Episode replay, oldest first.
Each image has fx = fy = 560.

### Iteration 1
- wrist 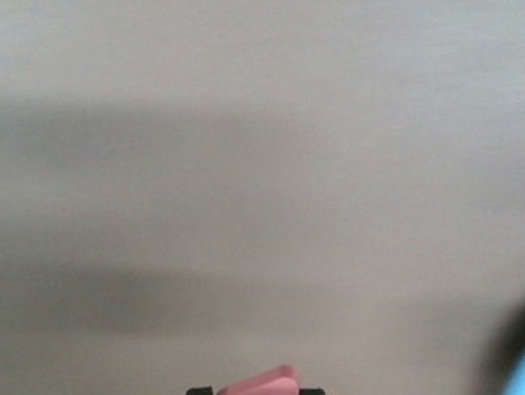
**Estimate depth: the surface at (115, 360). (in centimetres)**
The depth is 29.6 centimeters.


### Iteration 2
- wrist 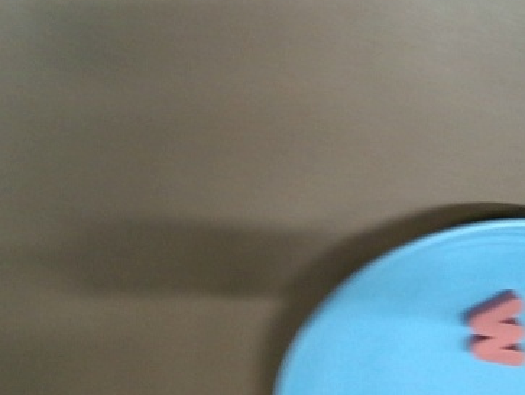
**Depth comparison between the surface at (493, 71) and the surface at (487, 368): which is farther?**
The surface at (487, 368) is more distant.

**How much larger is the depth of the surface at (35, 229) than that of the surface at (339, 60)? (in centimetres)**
Roughly 3.9 centimeters farther from the camera.

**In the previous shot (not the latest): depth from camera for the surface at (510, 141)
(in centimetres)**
It's roughly 26.3 centimeters from the lens.


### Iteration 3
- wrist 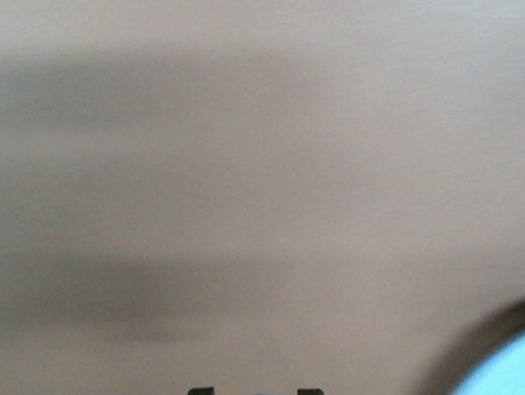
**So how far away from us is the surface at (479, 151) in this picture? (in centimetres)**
Roughly 25.1 centimeters from the viewpoint.

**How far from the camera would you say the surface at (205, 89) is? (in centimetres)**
The surface at (205, 89) sits about 25.0 centimeters away.


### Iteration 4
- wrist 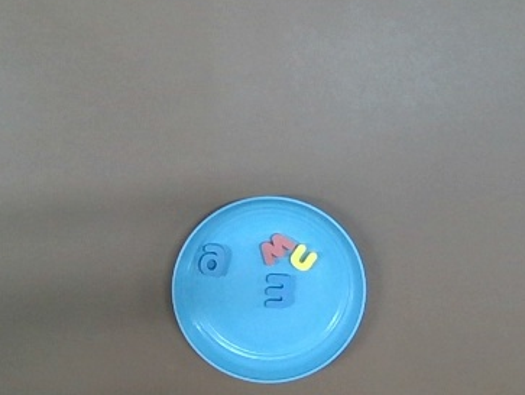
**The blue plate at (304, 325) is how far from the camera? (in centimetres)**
Estimated at 58.9 centimeters.


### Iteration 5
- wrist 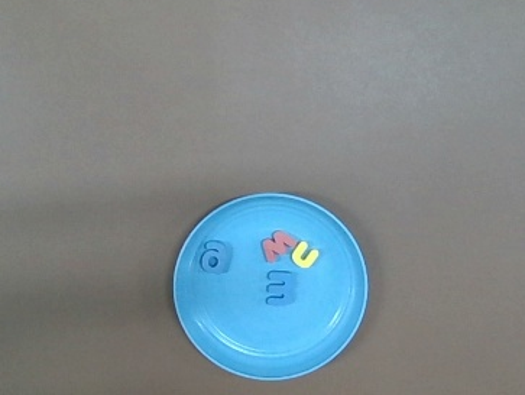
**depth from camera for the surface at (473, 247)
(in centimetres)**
Approximately 57.4 centimeters.

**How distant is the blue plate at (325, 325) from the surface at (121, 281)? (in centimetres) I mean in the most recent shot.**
Just about 22.2 centimeters.

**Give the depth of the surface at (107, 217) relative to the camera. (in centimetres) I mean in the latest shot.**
Approximately 58.9 centimeters.

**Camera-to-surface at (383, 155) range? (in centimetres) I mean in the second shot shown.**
Looks like 23.0 centimeters.

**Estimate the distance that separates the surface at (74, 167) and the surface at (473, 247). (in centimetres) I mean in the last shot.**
That's roughly 42.2 centimeters.

